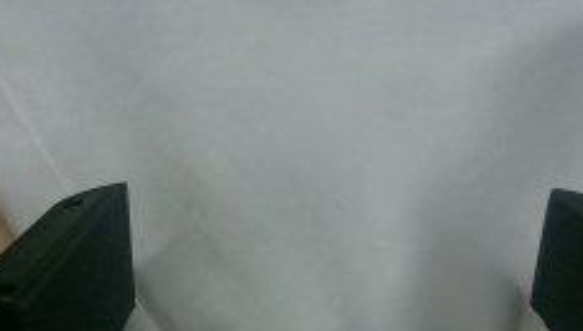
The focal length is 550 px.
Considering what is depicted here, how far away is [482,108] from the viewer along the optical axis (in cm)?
16.3

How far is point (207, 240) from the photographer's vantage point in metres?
0.11

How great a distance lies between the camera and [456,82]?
0.550ft

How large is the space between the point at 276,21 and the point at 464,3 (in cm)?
7.1

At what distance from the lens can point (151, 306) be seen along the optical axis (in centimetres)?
9.0

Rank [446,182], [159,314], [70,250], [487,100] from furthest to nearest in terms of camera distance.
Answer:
[487,100], [446,182], [159,314], [70,250]

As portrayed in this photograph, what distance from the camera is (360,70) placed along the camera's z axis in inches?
6.39

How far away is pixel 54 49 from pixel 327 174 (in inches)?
3.00

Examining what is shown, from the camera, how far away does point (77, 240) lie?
0.227 ft

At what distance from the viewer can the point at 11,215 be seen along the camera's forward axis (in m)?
0.10

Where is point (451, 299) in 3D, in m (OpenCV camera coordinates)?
(0.035, 0.029, 0.121)

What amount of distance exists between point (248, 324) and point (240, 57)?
8.3 cm

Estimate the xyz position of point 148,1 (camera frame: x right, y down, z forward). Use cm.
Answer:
(-4.0, -4.6, 15.6)

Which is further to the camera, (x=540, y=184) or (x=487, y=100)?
(x=487, y=100)

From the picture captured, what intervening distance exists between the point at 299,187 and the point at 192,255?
0.03 meters

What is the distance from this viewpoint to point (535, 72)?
176 mm

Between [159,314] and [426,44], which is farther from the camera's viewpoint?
[426,44]

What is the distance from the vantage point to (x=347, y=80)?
0.520ft

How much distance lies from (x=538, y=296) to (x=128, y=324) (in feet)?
0.23

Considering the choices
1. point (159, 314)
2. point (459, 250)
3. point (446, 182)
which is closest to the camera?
point (159, 314)

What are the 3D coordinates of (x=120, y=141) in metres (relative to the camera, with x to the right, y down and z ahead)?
(-0.040, -0.006, 0.129)

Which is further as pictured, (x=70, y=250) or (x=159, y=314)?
(x=159, y=314)
